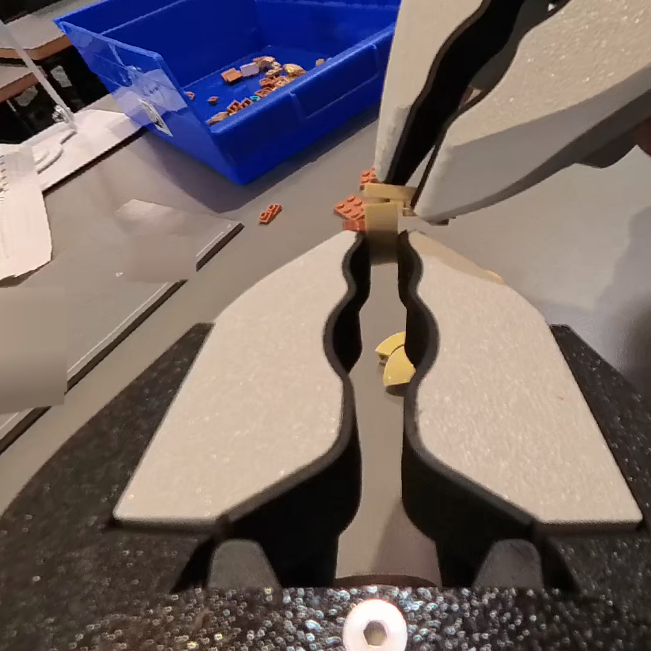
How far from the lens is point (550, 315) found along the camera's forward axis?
0.696 feet

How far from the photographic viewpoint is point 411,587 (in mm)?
166

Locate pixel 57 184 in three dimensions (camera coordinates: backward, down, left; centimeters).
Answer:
(-49.8, -13.3, 23.9)

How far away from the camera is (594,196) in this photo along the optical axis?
0.251 m

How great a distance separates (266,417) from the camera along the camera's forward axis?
7.9 centimetres

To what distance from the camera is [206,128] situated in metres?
0.330

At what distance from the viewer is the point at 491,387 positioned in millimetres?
80

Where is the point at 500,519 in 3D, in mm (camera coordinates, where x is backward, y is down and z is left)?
(-64, 23, -22)

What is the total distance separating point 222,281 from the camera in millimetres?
310

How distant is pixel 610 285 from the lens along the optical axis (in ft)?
0.694

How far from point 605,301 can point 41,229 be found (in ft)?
1.345

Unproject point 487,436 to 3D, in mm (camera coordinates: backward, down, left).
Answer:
(-73, 15, -23)

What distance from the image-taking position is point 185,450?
0.075 metres
